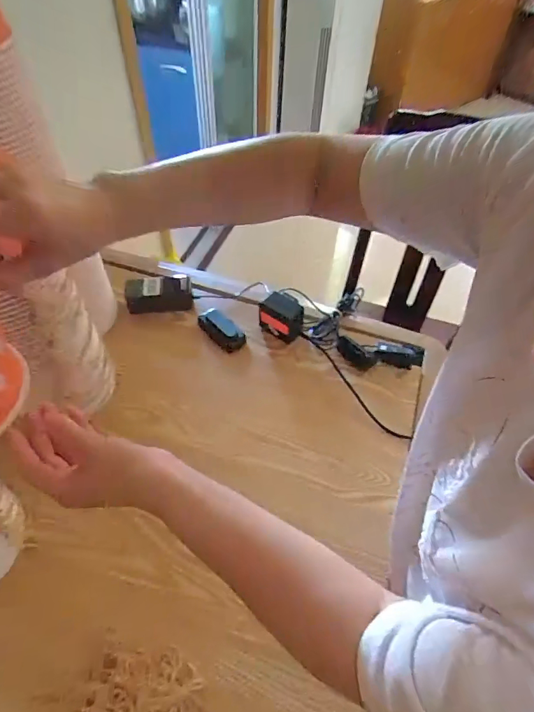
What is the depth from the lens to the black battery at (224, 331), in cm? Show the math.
Edges: (204, 311), (240, 349)
Real size across the view ≈ 10.1 cm
Size in the image = √((240 - 204)² + (349 - 311)²) = 52 px
Focal length ≈ 410 px
Distance from the camera = focal length × real size / size in the image = 410 × 10.1 / 52 = 79.6 cm
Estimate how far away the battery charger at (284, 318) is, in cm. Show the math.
Edges: (285, 292), (285, 343)
Real size across the view ≈ 9.7 cm
Size in the image = 343 - 292 = 51 px
Distance from the camera = focal length × real size / size in the image = 410 × 9.7 / 51 = 78.0 cm
